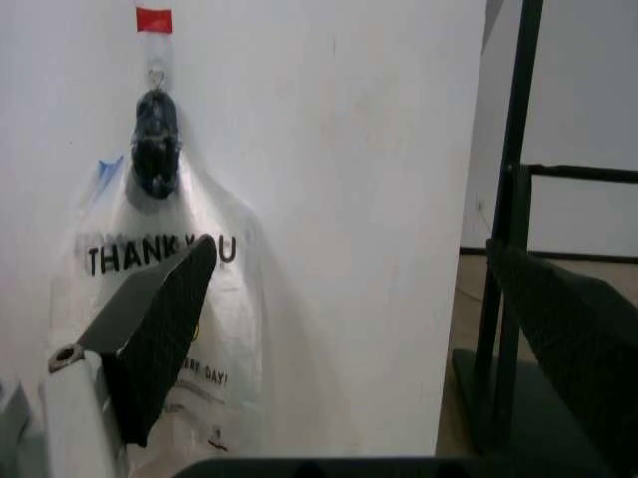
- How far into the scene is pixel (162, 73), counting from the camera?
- Roughly 47.1 cm.
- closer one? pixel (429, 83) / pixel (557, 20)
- Pixel (429, 83).
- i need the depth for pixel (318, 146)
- Roughly 51.7 cm.
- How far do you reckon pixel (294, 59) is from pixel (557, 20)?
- Roughly 194.5 cm.
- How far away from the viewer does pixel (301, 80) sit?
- Roughly 50.0 cm.
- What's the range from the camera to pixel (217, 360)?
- Roughly 45.0 cm.
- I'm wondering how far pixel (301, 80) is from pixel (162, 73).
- Roughly 20.4 cm.
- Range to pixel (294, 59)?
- Roughly 49.5 cm.
